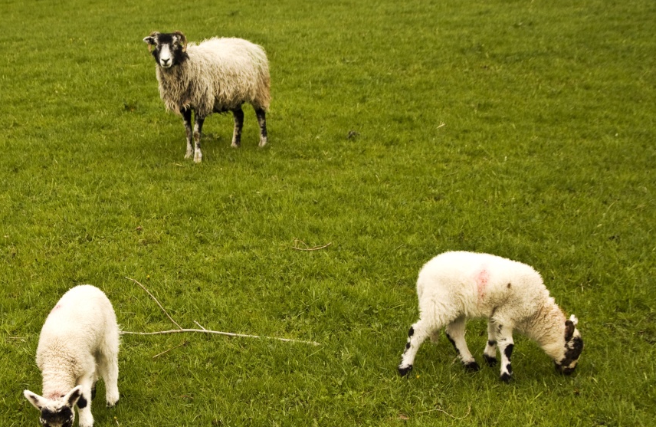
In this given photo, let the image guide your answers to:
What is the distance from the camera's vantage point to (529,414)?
520 cm

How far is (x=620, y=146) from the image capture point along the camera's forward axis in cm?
1126

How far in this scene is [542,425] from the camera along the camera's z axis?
5.08 m

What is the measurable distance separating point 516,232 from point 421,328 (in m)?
3.50

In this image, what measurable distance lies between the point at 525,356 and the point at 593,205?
399 cm

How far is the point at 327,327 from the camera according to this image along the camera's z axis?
6665 mm

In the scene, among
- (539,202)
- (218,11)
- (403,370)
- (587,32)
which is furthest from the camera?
(218,11)

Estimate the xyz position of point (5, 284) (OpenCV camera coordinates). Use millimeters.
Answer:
(-3957, 866, 7470)

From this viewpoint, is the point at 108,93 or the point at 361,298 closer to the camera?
the point at 361,298

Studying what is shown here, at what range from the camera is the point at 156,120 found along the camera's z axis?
43.9ft

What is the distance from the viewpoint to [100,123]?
1307cm

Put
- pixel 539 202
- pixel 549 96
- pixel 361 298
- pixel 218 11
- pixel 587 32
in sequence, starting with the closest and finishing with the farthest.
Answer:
pixel 361 298
pixel 539 202
pixel 549 96
pixel 587 32
pixel 218 11

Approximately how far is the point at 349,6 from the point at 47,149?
14.6 m

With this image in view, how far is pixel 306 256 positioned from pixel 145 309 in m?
2.15

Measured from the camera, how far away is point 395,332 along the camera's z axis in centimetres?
652

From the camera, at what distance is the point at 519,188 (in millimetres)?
9824

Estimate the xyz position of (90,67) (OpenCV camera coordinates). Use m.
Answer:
(-6.33, -3.87, 16.32)

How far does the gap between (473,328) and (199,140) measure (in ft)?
21.2

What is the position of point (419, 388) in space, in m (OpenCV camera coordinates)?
(0.84, 1.61, 5.65)

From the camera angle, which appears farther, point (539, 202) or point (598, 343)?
point (539, 202)

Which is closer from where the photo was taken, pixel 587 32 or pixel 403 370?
pixel 403 370

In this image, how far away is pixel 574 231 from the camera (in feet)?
27.8

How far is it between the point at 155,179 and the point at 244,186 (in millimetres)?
1646
